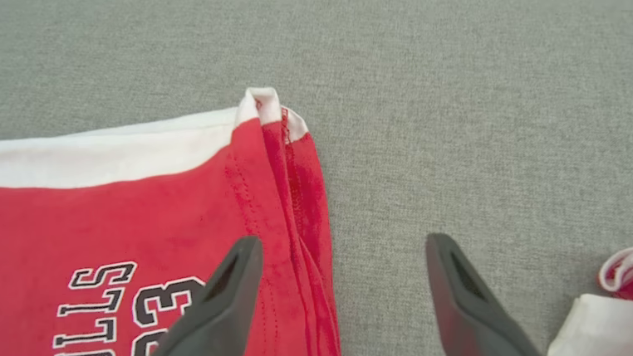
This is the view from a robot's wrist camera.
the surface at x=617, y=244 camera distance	180 millimeters.
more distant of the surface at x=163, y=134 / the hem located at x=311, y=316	The surface at x=163, y=134.
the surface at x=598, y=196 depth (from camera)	192 millimeters.
